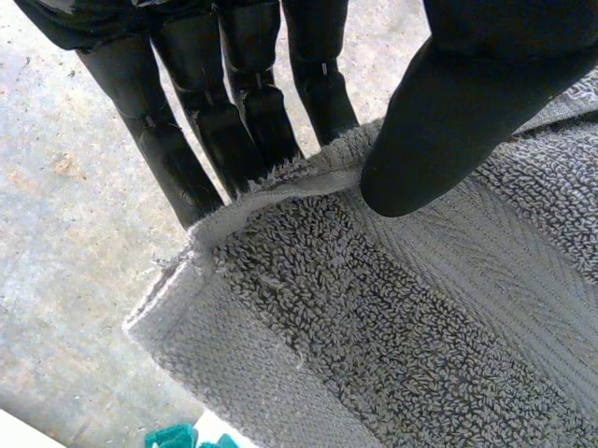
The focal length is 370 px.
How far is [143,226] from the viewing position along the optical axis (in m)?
0.577

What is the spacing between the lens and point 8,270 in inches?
20.81

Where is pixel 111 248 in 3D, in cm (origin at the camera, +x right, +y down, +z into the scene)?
(-29.1, 3.3, 56.4)

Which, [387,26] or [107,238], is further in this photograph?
[387,26]

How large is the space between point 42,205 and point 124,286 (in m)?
0.168

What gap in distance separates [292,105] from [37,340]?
0.546m

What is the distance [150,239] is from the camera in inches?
22.80

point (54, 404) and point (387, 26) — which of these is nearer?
point (54, 404)

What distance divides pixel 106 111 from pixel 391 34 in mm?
528

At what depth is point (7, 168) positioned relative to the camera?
531 millimetres

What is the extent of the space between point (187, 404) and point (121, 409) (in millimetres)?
99

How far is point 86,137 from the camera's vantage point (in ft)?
1.831

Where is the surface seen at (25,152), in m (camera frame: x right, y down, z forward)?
(-0.405, -0.110, 0.537)

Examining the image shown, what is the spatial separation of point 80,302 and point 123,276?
0.234 ft

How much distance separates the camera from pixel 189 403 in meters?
0.588

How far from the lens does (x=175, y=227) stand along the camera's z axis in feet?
1.933

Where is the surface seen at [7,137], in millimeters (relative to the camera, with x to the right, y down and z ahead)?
(-428, -131, 531)

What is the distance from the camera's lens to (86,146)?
55.8 centimetres

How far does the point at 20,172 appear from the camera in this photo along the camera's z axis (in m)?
0.535

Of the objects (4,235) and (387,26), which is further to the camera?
(387,26)

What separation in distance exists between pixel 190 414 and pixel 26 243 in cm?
36.3
